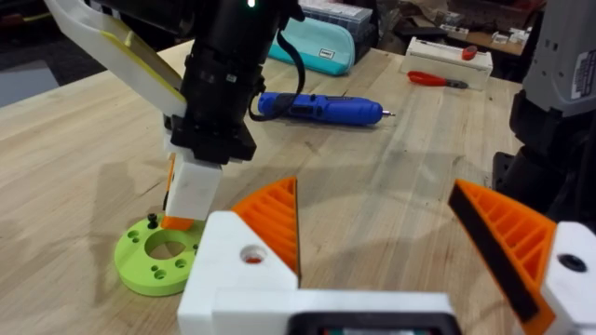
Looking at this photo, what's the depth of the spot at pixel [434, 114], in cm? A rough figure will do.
62 centimeters.

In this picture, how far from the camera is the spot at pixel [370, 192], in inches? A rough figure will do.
17 inches.

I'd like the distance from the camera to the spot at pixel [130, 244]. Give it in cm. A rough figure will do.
31 centimeters.

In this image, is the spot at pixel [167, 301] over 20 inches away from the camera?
No.

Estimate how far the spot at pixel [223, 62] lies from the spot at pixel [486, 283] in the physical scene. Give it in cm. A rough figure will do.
32 centimeters.

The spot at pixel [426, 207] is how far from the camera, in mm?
420 millimeters.

